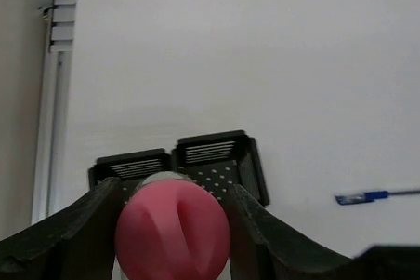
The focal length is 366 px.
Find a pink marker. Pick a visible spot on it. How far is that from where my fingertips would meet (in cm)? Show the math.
Where the fingertips would meet: pixel (173, 189), depth ≈ 14.9 cm
Pink marker: pixel (172, 242), depth ≈ 11.7 cm
Ahead = object depth - fingertip depth = 11.7 - 14.9 = -3.2 cm
Right of the fingertips ≈ 0.1 cm
Down from the fingertips ≈ 1.3 cm
Total distance = sqrt(ahead^2 + right^2 + down^2) = sqrt((-3.2)^2 + 0.1^2 + 1.3^2) = 3.5 cm
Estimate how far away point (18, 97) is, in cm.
44.6
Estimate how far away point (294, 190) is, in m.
0.455
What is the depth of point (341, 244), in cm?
44.0
